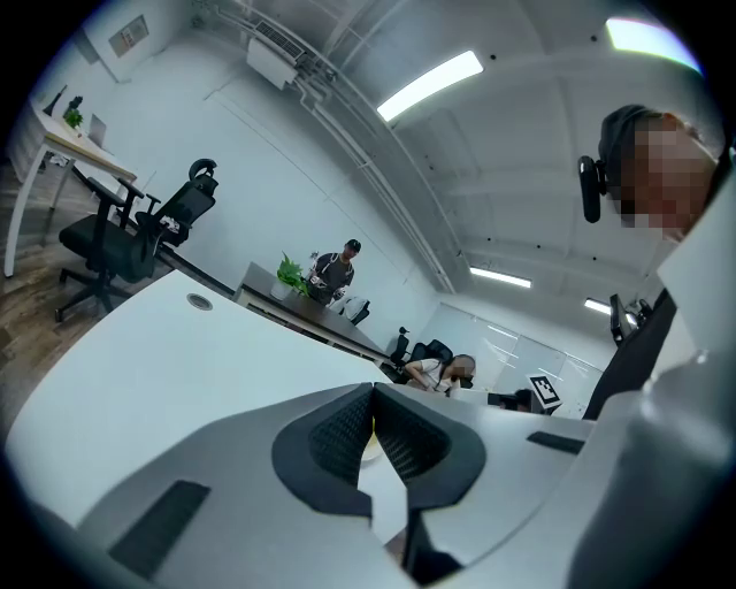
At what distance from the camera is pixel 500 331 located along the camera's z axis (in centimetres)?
337.2

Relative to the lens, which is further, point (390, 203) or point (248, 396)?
point (390, 203)

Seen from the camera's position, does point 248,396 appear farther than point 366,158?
No

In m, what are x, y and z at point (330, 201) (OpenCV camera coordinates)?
(-0.662, -1.558, 2.733)

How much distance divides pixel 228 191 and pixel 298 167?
1.12 metres

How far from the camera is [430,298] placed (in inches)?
194.93

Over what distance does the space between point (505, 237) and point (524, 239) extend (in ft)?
1.39

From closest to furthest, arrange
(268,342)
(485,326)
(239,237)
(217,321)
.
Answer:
(217,321) < (268,342) < (239,237) < (485,326)

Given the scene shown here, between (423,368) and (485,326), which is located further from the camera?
(485,326)

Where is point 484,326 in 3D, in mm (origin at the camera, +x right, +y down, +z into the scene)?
(2760, 797, 3686)

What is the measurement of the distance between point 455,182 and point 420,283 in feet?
8.42

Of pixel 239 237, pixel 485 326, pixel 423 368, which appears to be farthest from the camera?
pixel 485 326

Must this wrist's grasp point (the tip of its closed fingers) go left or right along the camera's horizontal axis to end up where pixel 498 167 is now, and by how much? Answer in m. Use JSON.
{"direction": "right", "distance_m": 2.022}

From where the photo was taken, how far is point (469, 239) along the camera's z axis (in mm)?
3848

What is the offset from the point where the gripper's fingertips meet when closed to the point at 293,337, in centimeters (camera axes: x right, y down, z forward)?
(-27.3, 10.4, 46.1)

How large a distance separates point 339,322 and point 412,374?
773 mm

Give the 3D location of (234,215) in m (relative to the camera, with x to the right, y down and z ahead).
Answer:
(-1.935, -1.107, 1.996)

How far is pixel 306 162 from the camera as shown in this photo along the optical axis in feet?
7.58

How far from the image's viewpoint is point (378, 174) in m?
2.40

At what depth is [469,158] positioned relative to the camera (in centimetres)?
218.0

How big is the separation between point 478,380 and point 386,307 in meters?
2.65

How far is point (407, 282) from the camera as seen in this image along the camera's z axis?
4240 mm

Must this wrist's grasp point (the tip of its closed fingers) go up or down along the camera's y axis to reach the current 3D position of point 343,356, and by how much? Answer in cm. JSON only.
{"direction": "down", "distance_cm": 22.7}

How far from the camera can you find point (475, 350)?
354.9cm

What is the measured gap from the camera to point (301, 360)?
1.512 ft

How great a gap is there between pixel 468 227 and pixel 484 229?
1.231 ft

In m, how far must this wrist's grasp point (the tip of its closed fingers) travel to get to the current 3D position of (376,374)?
0.75
